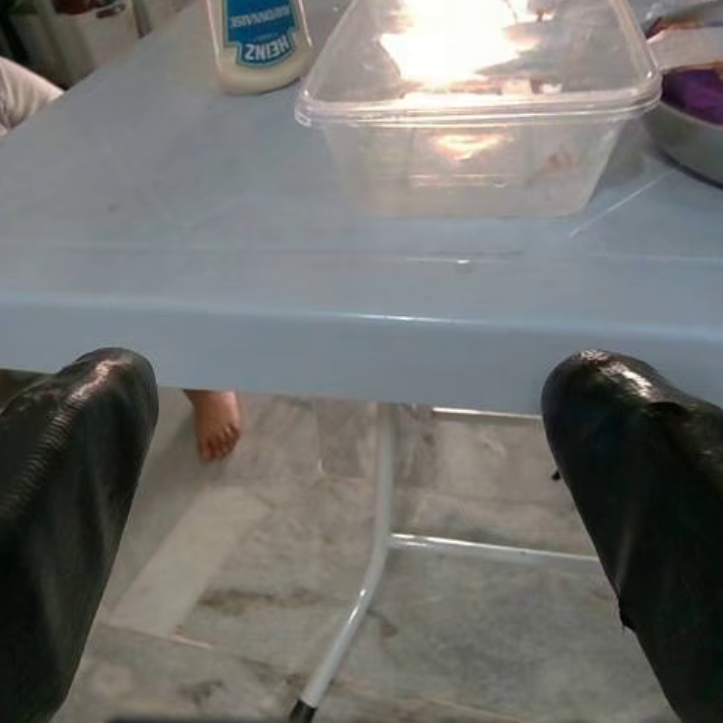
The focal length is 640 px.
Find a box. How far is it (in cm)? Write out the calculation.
Position in the image: (514, 119)
Opposite edges: (299, 95), (658, 95)
Size in pixels = 658 − 299 = 359 px
Actual size ≈ 12.3 cm
Distance from the camera = focal length × actual size / size in pixels = 640 × 12.3 / 359 = 21.9 cm
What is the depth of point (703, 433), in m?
0.068
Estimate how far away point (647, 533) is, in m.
0.073
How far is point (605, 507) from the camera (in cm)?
8.3
